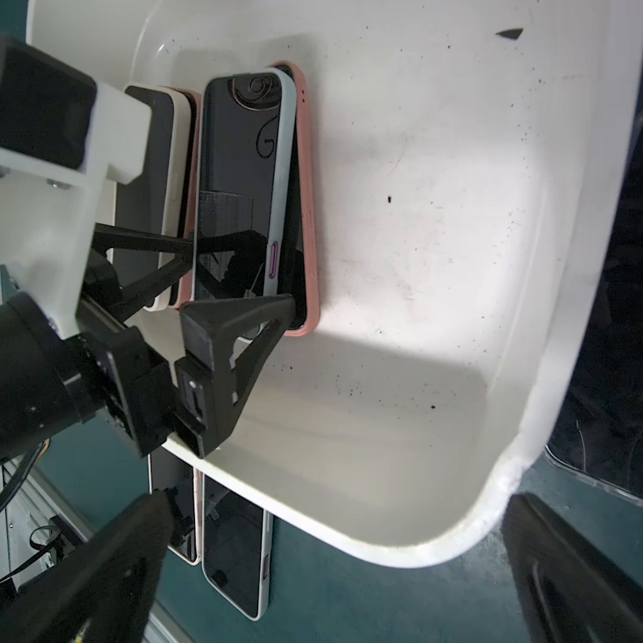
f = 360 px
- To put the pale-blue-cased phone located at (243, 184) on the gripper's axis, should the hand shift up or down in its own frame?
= up
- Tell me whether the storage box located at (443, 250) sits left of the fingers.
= No
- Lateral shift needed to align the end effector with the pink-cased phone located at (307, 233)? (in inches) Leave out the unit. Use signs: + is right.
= -0.5
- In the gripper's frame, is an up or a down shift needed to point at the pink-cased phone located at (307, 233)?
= up
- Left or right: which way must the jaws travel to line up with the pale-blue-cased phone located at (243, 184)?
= left
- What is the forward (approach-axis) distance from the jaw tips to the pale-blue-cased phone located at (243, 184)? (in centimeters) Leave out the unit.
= 16.4
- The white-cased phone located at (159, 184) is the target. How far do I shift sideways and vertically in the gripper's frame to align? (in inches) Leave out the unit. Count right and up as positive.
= -4.8, 2.0
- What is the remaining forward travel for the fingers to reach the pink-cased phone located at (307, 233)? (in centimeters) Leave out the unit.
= 14.9
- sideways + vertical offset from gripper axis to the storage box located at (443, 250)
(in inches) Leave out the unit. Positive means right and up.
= 2.4, 1.2
